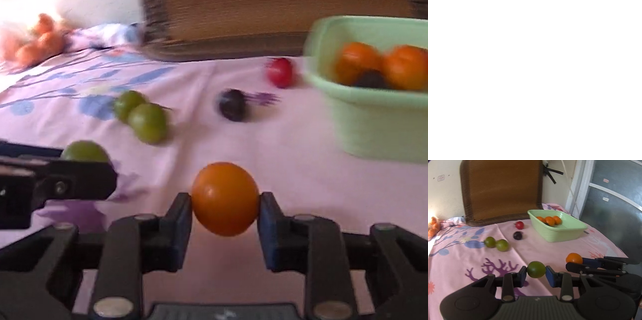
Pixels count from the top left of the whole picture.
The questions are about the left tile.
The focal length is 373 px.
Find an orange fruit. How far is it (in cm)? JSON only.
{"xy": [226, 199], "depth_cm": 12.6}
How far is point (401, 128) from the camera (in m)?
0.187
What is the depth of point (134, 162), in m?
0.236
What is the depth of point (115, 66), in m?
0.411
